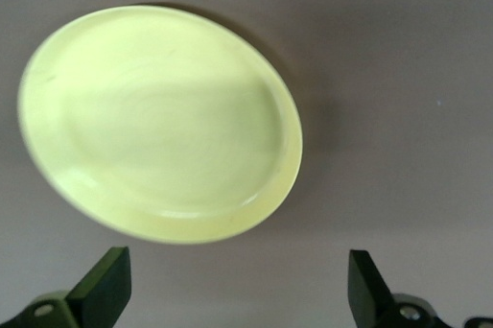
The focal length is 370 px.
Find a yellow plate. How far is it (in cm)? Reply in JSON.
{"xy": [159, 123], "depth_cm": 25.9}
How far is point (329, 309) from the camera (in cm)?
36.4
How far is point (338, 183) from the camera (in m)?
0.284
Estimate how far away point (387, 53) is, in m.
0.229
